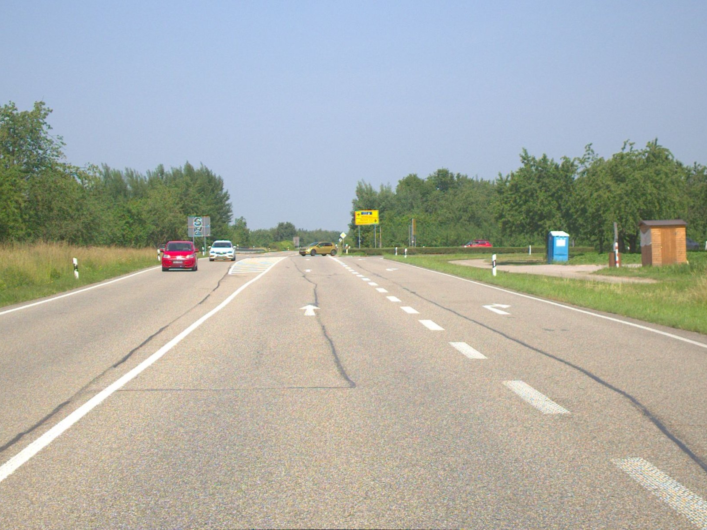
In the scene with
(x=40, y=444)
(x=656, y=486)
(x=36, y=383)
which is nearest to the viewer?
(x=656, y=486)

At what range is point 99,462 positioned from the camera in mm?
10641

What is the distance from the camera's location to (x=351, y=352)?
20.9 metres

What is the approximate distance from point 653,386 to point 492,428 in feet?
13.6

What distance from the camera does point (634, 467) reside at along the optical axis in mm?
10405

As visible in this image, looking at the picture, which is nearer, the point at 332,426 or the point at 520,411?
the point at 332,426

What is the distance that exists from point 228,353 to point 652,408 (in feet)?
27.2

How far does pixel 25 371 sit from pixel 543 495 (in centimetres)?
1033

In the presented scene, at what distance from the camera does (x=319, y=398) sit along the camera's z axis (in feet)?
49.1

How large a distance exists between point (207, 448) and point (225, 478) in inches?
62.9

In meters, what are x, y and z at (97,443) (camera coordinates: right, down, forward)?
(-1.99, 1.38, 11.71)

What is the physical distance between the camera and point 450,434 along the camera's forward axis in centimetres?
1220

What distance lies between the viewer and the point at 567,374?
693 inches

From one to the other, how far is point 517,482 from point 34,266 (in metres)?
46.6

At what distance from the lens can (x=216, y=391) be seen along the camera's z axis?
1568cm

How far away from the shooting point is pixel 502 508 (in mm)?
8813

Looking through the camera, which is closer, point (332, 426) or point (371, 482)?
point (371, 482)

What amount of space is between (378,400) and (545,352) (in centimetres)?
651

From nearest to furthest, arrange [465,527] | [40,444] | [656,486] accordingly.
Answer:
1. [465,527]
2. [656,486]
3. [40,444]

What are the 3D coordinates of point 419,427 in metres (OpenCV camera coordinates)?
(0.55, 1.35, 12.72)

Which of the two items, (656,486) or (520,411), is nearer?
(656,486)

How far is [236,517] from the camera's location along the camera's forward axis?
339 inches

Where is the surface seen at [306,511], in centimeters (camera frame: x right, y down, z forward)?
(-27, 143, 882)
